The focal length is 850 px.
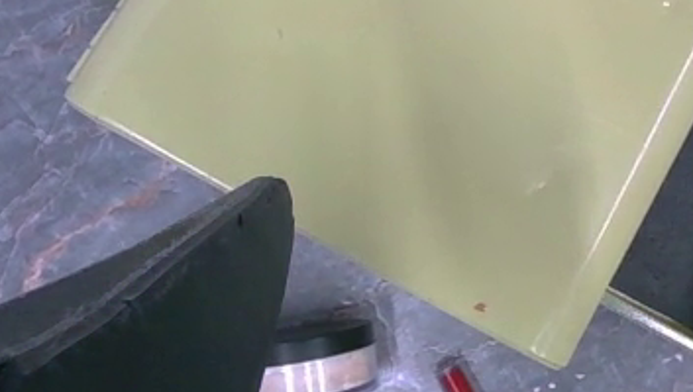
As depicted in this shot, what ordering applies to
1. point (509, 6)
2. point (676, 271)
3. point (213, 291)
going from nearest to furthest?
point (213, 291)
point (509, 6)
point (676, 271)

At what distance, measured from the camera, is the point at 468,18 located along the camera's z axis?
219 millimetres

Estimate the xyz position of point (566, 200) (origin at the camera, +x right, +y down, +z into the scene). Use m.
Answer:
(0.058, 0.002, 0.220)

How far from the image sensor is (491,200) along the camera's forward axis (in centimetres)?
22.1

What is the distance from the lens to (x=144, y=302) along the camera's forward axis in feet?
0.332

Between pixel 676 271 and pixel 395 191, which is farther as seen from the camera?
pixel 676 271

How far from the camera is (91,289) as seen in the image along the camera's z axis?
10.4cm

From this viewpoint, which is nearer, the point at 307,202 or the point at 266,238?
the point at 266,238

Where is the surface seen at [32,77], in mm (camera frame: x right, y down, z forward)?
(-146, -59, 444)

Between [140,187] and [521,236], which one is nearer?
[521,236]

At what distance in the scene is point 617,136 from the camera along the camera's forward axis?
0.220m

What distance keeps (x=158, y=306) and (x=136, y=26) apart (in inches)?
5.33

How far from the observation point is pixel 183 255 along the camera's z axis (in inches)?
4.39

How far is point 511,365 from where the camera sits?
39.8 cm

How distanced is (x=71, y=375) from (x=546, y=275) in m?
0.154

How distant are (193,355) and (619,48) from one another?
0.150 meters

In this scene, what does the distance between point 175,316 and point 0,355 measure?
0.088ft

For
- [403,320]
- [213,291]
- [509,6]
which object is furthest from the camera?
[403,320]

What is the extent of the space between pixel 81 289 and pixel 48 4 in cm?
37.4

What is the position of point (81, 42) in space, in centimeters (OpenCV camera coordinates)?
(-12.4, -7.6, 44.1)

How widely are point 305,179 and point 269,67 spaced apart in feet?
0.097

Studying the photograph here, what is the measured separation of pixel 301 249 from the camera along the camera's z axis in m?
0.418

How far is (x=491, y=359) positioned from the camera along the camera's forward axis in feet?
1.313
